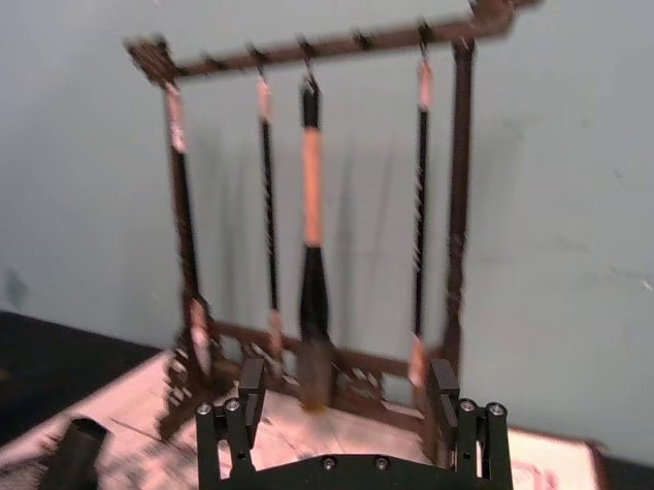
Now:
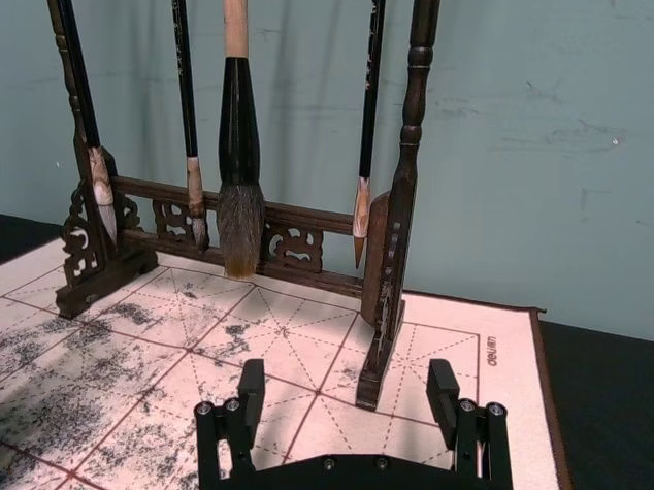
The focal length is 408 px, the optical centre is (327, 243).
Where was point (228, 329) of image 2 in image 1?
hidden
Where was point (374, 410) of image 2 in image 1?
out of view
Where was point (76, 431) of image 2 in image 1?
out of view
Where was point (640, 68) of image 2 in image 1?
out of view
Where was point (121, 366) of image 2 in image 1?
out of view
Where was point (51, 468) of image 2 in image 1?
out of view
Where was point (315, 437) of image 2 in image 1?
out of view
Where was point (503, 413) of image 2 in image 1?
on the gripper
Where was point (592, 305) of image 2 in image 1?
out of view
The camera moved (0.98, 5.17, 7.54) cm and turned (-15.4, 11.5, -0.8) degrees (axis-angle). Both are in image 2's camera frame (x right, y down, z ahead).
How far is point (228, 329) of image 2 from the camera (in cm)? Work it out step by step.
Same point in image 1: hidden, so can't triangulate
Depth: about 32.2 cm
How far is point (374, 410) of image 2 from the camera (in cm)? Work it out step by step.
Same point in image 1: out of view, so can't triangulate
Depth: about 25.4 cm
